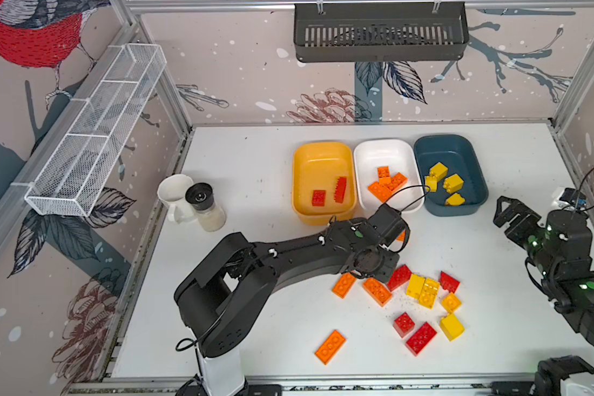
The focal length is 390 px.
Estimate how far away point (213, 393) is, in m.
0.60
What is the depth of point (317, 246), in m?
0.59
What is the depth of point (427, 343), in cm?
81.2
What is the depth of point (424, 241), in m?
0.98
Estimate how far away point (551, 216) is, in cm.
64.0
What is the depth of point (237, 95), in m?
1.20
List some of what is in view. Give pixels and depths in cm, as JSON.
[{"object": "yellow lego brick in teal", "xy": [439, 171], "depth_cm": 107.5}, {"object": "yellow lego brick large", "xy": [424, 290], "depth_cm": 88.0}, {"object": "teal plastic container", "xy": [454, 182], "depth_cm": 105.6}, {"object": "white cup", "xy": [172, 190], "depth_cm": 95.8}, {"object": "small yellow lego brick", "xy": [452, 303], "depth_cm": 87.2}, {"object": "small red lego brick", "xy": [403, 324], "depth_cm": 81.1}]
